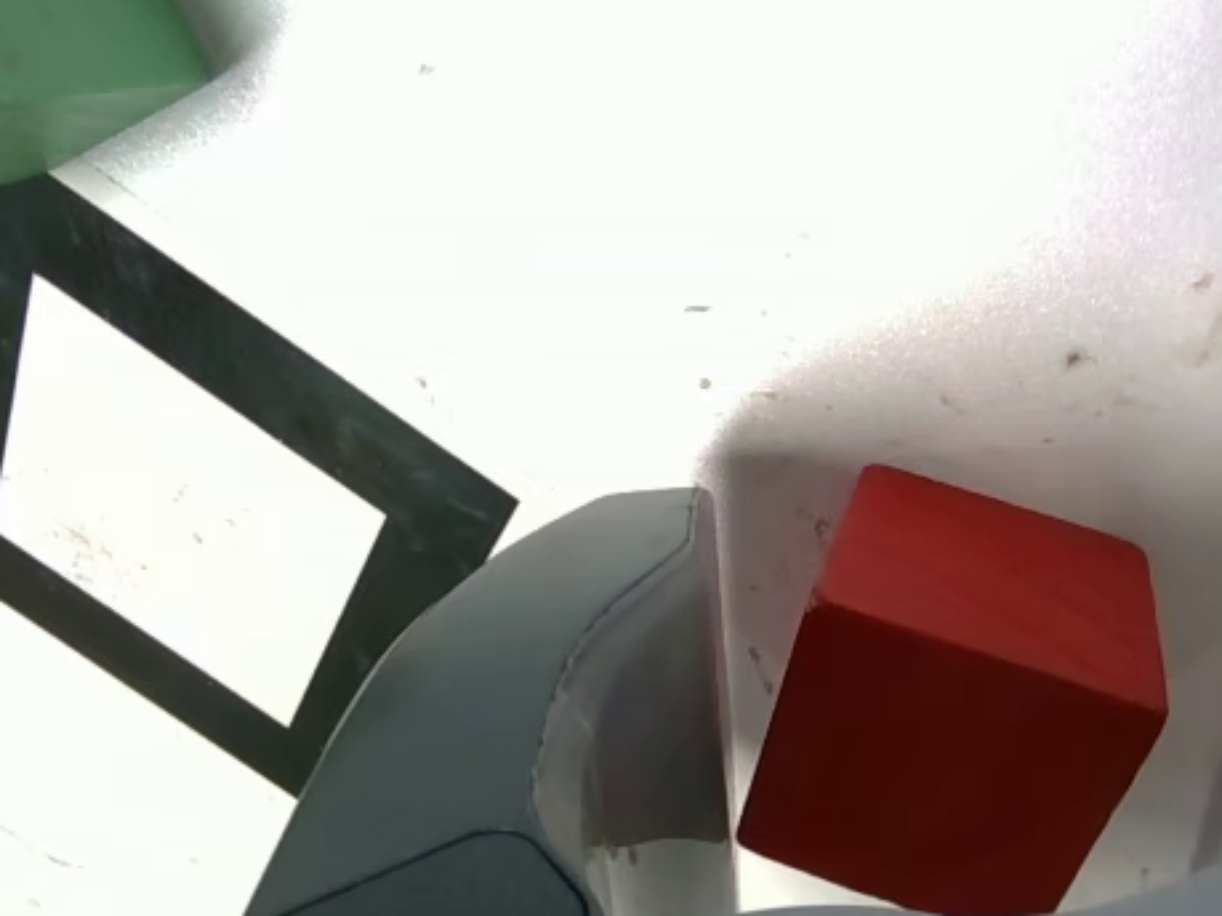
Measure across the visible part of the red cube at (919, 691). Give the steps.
Actual size ~ 4.0 cm
Edge pixels: (793, 649), (1139, 765)
Size in the image = sqrt((1139 - 793)**2 + (765 - 649)**2) = 365 px
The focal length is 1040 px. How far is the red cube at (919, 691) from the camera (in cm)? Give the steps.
Depth = focal length * actual size / size in the image = 1040 * 4.0 / 365 = 11.4 cm
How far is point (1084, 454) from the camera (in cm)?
13.7
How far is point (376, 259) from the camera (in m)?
0.153
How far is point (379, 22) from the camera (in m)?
0.135
